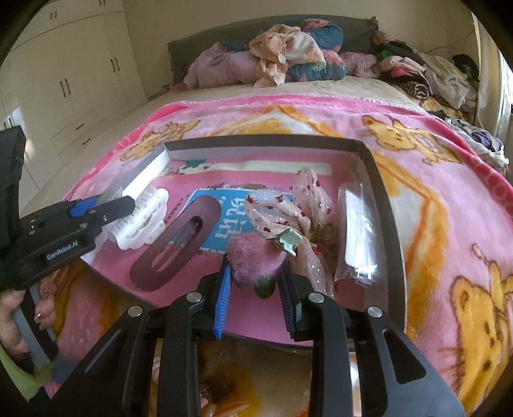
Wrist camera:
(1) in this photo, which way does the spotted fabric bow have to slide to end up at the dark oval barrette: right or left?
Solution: Left.
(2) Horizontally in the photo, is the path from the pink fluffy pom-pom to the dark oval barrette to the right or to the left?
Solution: Left.
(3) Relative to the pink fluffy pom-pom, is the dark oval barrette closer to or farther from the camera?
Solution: Farther.
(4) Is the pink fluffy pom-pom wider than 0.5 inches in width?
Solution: Yep.
